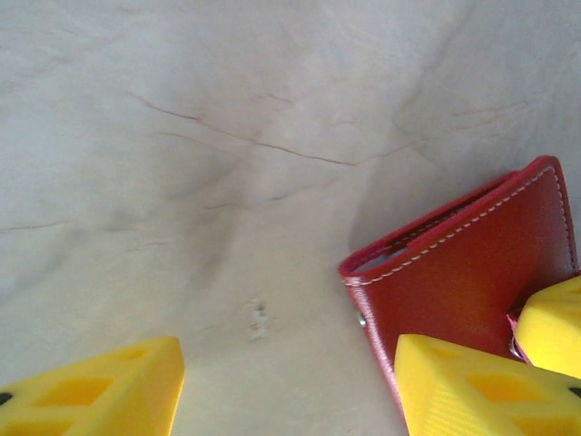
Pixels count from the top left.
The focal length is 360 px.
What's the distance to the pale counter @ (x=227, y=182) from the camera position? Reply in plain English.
The depth is 9.3 centimetres.
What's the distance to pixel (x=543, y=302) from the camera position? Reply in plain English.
The depth is 10.3 centimetres.
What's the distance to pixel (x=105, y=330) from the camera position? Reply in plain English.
The depth is 9.1 centimetres.
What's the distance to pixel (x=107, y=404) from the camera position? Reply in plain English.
The depth is 6.0 centimetres.
